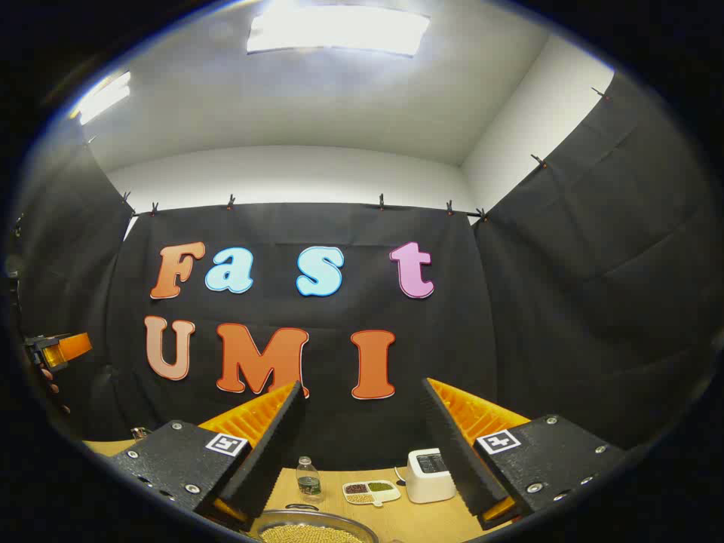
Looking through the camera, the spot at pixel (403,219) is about 1.0 m away.
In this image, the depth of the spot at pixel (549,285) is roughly 0.6 m.
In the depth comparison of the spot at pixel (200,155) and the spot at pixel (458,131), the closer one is the spot at pixel (200,155).
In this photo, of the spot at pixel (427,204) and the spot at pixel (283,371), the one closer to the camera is the spot at pixel (283,371).
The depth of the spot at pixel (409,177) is 2.3 m.
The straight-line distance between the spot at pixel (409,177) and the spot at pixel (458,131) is 0.8 m.
